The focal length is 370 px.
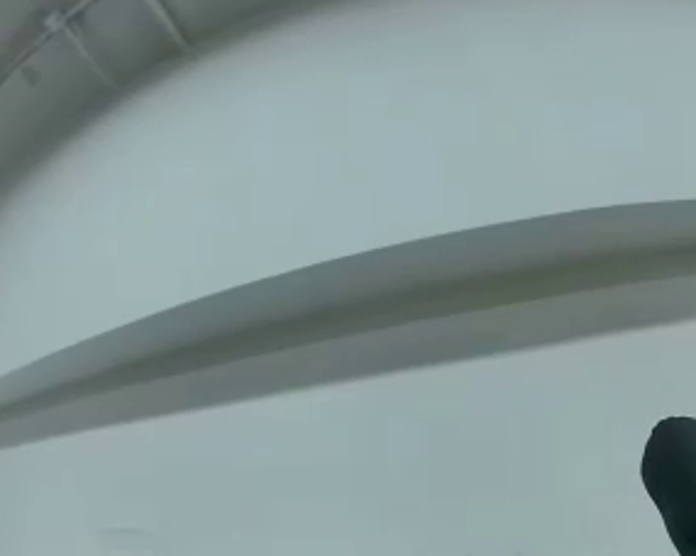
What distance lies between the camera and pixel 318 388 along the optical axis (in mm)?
673

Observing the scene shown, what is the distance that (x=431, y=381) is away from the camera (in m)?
0.61

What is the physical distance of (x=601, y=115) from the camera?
0.65m

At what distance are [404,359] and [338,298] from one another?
0.18m

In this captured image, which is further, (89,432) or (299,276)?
(89,432)

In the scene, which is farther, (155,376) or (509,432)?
(155,376)

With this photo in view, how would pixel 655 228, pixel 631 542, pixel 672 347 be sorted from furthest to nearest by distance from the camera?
1. pixel 655 228
2. pixel 672 347
3. pixel 631 542

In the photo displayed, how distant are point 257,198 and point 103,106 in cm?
151.6

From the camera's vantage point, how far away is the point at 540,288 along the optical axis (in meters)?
0.64

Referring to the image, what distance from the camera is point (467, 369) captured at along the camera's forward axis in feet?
1.98

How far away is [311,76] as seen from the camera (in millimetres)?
1031

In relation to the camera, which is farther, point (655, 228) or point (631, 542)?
point (655, 228)

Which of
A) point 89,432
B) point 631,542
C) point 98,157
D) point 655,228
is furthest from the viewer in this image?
point 98,157

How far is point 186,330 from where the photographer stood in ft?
2.54

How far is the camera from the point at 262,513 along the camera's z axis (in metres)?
0.57

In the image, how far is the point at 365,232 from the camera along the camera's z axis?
0.63 m

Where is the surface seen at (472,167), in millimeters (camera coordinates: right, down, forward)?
(214, -204, 648)

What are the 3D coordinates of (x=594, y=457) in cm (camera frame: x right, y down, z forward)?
(39.1, 26.4, 45.4)

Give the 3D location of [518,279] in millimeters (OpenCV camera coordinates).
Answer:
(321, -9, 665)

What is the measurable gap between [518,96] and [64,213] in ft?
4.60

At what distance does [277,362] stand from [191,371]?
22.7 cm

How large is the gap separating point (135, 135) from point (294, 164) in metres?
0.83

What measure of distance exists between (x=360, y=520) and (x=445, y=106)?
0.83 meters
